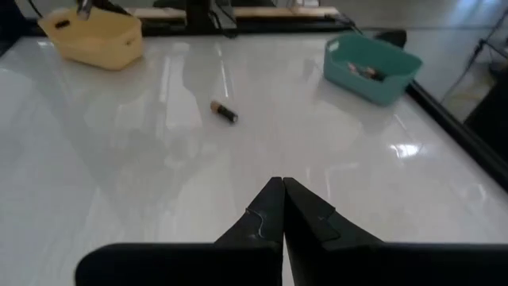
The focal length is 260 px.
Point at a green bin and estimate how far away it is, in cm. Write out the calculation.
Position in the image: (369, 52)
Endpoints: (326, 45), (407, 85)
Size in pixels = √((407 − 326)² + (85 − 45)²) = 90 px
Real size ≈ 15.6 cm
Depth = focal length × real size ÷ size in pixels = 260 × 15.6 ÷ 90 = 45.1 cm
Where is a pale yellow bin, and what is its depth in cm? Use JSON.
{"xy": [92, 36], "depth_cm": 50.9}
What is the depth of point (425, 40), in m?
2.68
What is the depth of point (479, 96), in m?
1.93
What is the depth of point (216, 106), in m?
0.39
